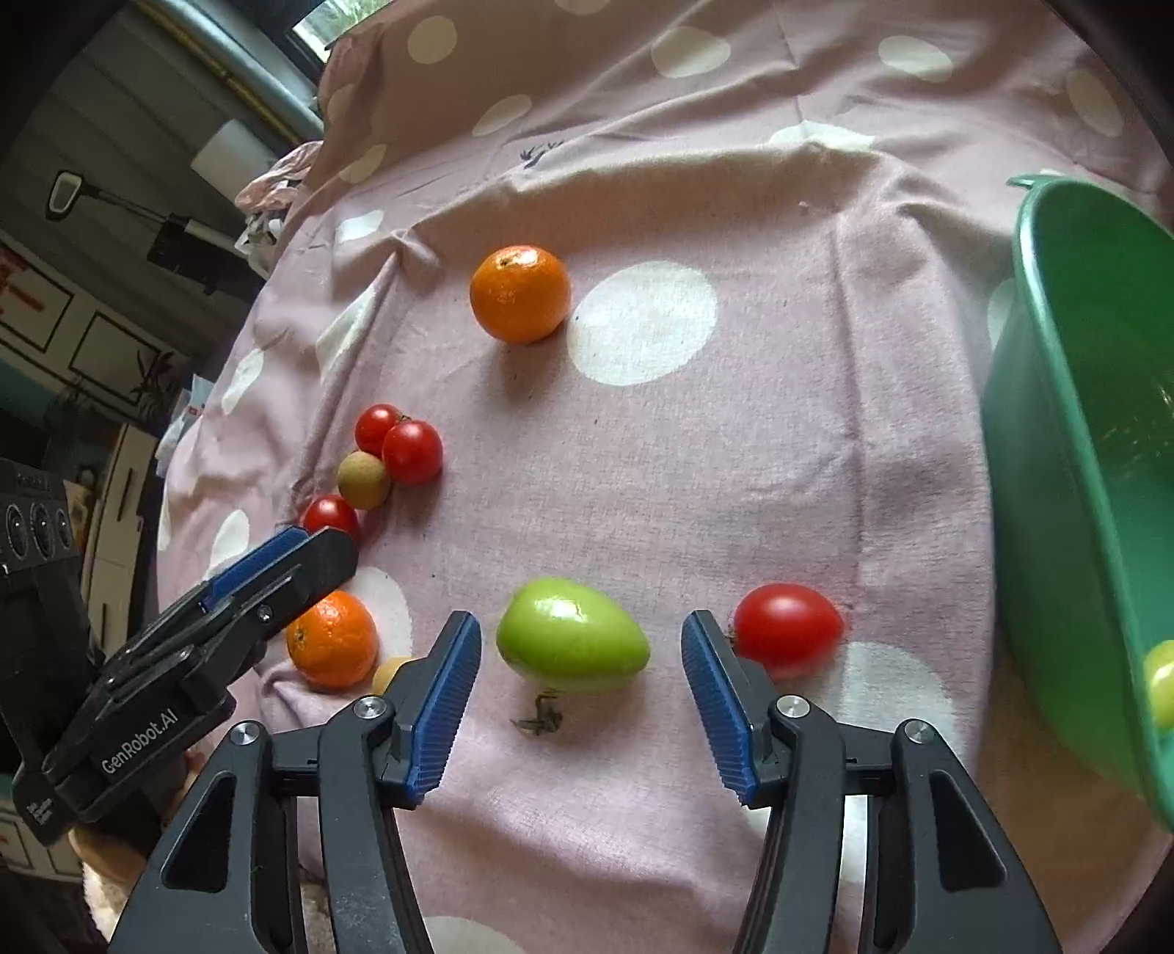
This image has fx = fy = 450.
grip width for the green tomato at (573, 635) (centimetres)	4
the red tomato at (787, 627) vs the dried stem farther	dried stem
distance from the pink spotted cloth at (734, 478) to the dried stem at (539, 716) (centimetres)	11
